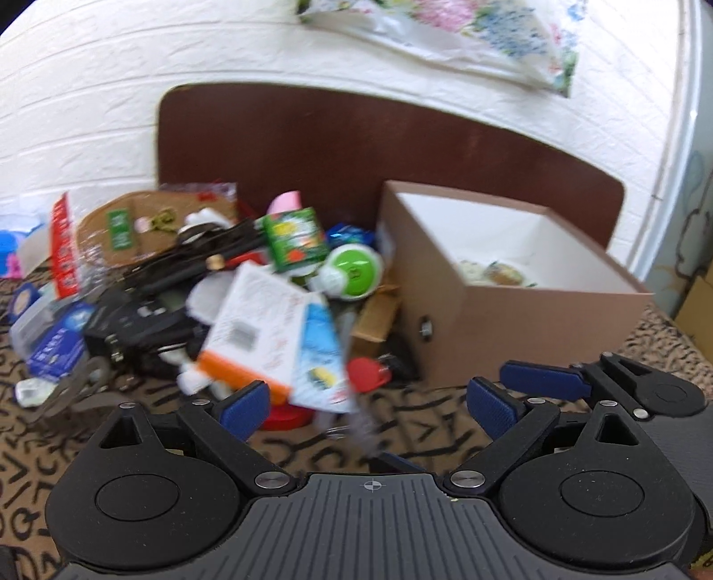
I'd like to know which is nearer the camera: the floral bag near x=444, y=35 or the open brown cardboard box near x=513, y=330. Tell me briefly. -> Looks like the open brown cardboard box.
The blue tube near x=321, y=356 or point x=437, y=168: which one is nearer the camera? Tell me briefly. -> The blue tube near x=321, y=356 is nearer the lens.
What distance is the red tag near x=367, y=374 from the camera at? Tell me briefly. -> I'd say 29.1 cm.
I need to know which is nearer the camera, the green packet near x=293, y=238 or the dark brown headboard near x=356, y=147. Tell me briefly. -> The closer one is the green packet.
Work out which of point x=517, y=418 and point x=315, y=250 is closer to the camera. Tell me briefly. -> It's point x=517, y=418.
Work out whether point x=491, y=64 or point x=370, y=374 is the more distant one. Tell me briefly. -> Farther: point x=491, y=64
